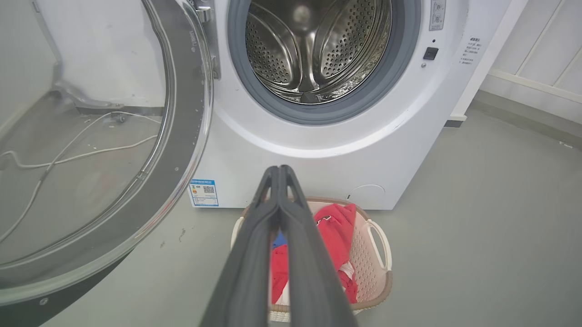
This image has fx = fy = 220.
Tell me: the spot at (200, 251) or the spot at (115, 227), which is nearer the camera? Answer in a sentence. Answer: Between the spot at (200, 251) and the spot at (115, 227), the one closer to the camera is the spot at (115, 227).
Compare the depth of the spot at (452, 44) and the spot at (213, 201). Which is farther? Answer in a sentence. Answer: Depth comparison of the spot at (452, 44) and the spot at (213, 201): the farther is the spot at (213, 201).
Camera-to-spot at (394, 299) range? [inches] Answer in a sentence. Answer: The distance from the camera to the spot at (394, 299) is 21 in.
